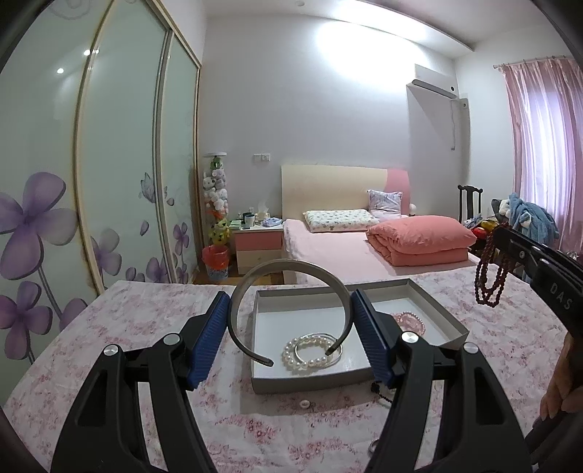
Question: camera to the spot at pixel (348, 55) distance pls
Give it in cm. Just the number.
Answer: 192

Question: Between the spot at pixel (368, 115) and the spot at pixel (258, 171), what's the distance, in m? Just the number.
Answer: 1.40

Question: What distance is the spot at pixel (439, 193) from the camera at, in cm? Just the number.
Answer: 248

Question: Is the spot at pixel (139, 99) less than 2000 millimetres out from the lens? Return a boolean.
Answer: True

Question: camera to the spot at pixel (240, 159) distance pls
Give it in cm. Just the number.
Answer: 218

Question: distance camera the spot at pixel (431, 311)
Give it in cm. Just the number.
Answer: 35

